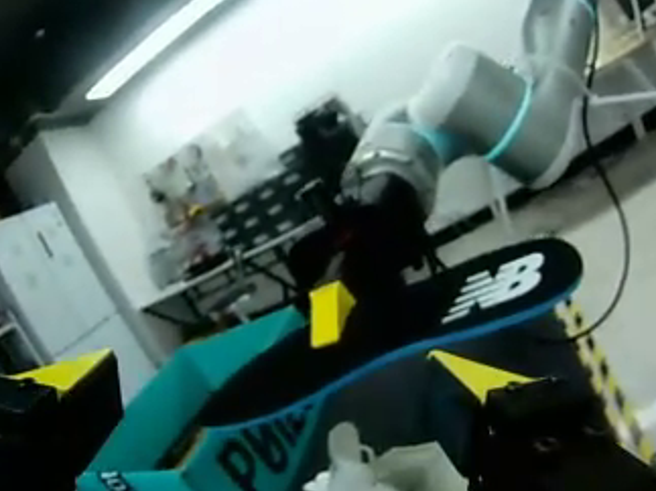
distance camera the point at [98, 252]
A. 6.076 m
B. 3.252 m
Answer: B. 3.252 m
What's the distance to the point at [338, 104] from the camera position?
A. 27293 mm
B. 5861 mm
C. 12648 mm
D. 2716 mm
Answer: D. 2716 mm
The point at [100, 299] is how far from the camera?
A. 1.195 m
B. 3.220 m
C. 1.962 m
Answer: B. 3.220 m
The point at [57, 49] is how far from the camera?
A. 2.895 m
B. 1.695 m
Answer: A. 2.895 m
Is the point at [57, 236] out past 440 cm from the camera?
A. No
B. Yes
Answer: A. No
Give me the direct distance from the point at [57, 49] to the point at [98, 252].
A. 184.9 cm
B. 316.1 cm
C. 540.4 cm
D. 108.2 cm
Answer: A. 184.9 cm
